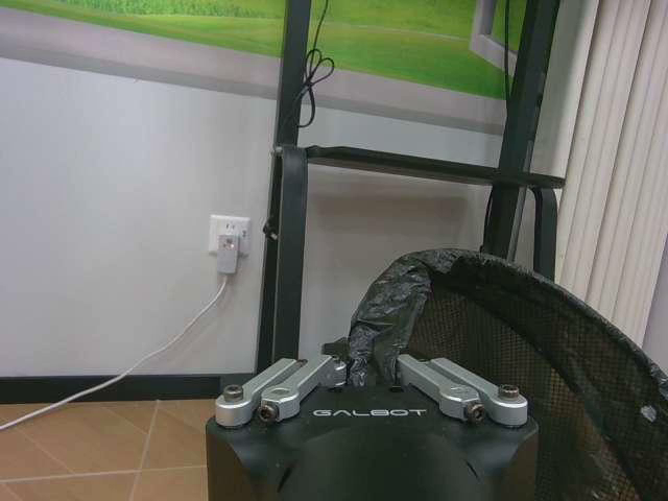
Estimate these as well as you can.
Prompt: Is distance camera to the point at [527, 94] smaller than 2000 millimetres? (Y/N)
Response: Y

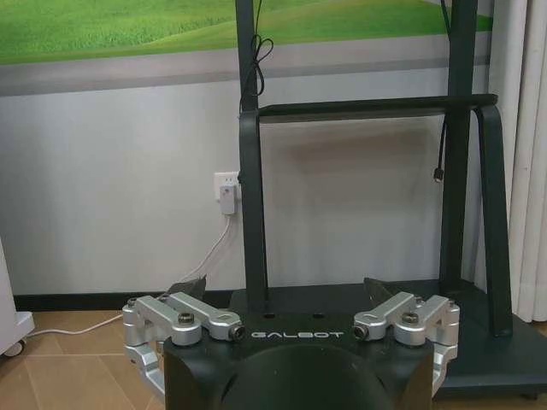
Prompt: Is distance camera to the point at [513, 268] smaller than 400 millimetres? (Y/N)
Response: N

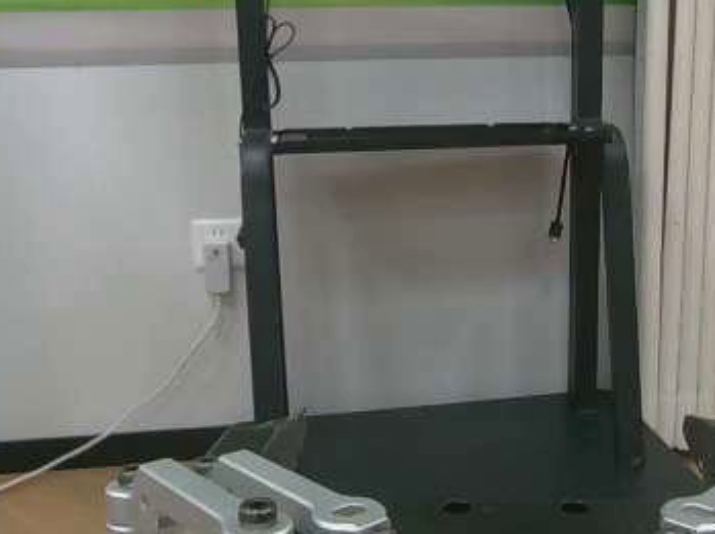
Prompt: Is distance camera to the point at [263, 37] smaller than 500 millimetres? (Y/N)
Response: N

